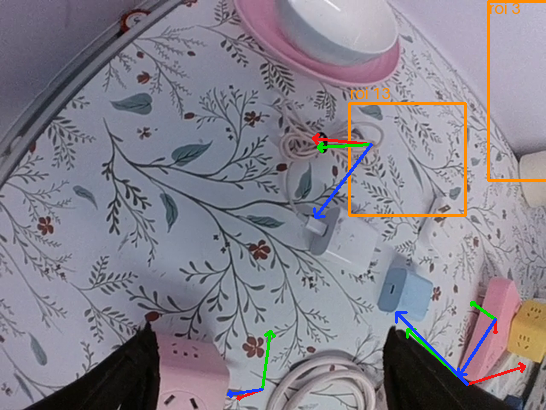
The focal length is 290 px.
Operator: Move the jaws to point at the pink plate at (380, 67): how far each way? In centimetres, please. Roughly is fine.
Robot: 11 cm right, 10 cm up
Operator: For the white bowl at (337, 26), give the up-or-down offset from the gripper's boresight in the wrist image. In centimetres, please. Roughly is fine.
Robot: 14 cm up
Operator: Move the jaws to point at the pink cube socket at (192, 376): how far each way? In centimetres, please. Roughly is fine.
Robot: 4 cm left, 5 cm down
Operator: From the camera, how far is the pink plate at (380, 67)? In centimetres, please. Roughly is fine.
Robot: 27 cm
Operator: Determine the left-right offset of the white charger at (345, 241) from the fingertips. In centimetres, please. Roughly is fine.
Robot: 6 cm right
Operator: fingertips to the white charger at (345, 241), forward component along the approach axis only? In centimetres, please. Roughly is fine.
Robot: 12 cm
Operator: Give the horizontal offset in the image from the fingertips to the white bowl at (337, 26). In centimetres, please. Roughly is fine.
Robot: 7 cm right
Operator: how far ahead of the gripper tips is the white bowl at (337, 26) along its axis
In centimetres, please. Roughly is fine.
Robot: 24 cm
